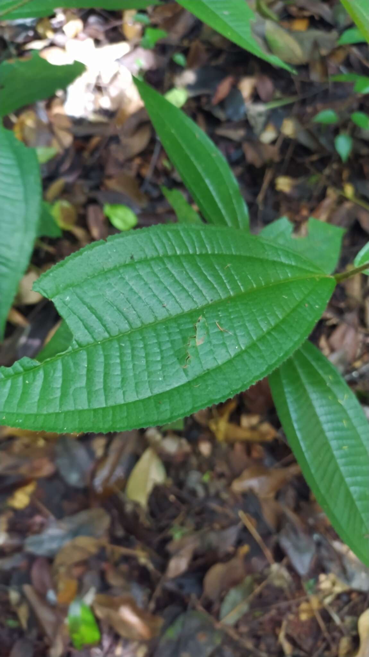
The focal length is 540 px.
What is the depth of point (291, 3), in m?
0.461
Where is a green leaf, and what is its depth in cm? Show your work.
Pixel: (196, 162)
Edge pixels: (137, 79), (246, 229)
Size in the image = sqrt((246 - 137)^2 + (229 - 79)^2) = 185 px
Actual size: about 10.9 cm
Depth = focal length * actual size / size in the image = 540 * 10.9 / 185 = 31.8 cm
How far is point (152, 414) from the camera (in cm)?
21.6
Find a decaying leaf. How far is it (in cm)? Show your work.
Pixel: (67, 531)
Edge pixels: (25, 549), (109, 516)
Size in the image = sqrt((109 - 25)^2 + (549 - 516)^2) = 90 px
Actual size: about 6.6 cm
Depth = focal length * actual size / size in the image = 540 * 6.6 / 90 = 39.6 cm
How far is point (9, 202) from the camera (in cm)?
30.1
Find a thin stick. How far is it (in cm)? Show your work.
Pixel: (257, 537)
Edge pixels: (239, 511), (274, 564)
Size in the image = sqrt((274 - 239)^2 + (564 - 511)^2) = 64 px
Actual size: about 4.7 cm
Depth = focal length * actual size / size in the image = 540 * 4.7 / 64 = 39.7 cm
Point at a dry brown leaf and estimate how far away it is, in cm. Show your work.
Pixel: (264, 480)
Edge pixels: (230, 487), (300, 471)
Size in the image = sqrt((300 - 230)^2 + (487 - 471)^2) = 72 px
Actual size: about 5.4 cm
Depth = focal length * actual size / size in the image = 540 * 5.4 / 72 = 40.5 cm
